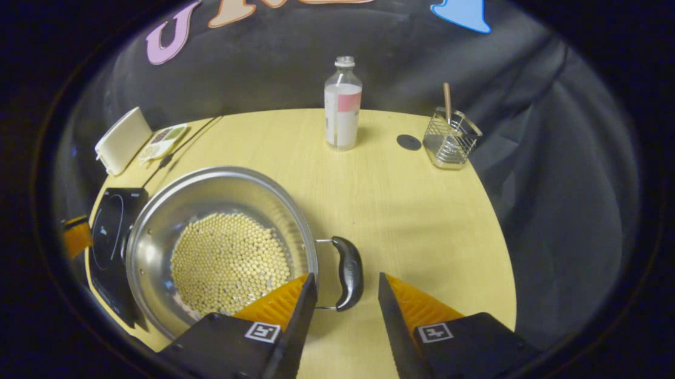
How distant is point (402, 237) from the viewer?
25.4 cm

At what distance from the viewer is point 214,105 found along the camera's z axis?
17.07 inches

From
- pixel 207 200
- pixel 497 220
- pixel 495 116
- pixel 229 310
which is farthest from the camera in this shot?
pixel 495 116

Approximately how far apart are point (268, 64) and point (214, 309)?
54.4 cm

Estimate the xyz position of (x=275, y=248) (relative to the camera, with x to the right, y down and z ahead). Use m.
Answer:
(-0.083, 0.088, 0.238)

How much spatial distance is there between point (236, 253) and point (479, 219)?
0.396 m

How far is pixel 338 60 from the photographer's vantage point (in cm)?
24.1

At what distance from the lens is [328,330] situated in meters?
0.170

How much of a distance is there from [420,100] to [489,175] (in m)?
0.510

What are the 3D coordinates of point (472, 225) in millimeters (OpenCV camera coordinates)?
(226, 67, 265)

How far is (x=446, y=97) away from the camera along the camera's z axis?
0.323 meters

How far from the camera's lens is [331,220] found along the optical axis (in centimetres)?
27.2

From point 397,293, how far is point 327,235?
161mm

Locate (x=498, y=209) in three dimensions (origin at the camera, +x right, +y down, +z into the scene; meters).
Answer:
(0.758, 0.099, 0.684)

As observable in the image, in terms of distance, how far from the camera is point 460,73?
1.095 ft

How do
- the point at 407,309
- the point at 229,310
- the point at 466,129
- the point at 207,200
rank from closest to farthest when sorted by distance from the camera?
the point at 407,309 < the point at 229,310 < the point at 207,200 < the point at 466,129

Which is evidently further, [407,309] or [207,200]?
[207,200]

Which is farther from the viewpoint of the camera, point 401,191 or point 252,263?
point 401,191

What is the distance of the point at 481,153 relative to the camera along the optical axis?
23.16 inches

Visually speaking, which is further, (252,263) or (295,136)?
(295,136)

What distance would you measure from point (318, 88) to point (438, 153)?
335 millimetres

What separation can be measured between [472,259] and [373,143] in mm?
309

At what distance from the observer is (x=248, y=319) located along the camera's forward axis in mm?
72
